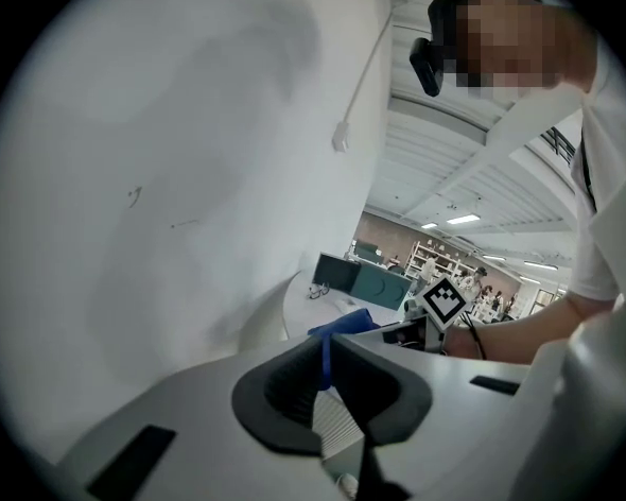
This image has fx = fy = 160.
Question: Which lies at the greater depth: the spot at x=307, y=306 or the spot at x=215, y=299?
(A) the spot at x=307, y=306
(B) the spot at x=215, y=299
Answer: A

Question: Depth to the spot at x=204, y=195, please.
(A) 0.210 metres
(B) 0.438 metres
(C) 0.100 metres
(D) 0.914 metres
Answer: A

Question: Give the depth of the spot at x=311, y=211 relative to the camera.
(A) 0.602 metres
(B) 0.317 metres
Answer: A

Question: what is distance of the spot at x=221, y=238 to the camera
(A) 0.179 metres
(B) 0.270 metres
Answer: B

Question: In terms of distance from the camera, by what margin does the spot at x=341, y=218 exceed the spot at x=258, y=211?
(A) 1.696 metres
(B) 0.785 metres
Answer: B

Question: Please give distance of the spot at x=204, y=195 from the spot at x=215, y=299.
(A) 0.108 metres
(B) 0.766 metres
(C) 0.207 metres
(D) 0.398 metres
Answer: C

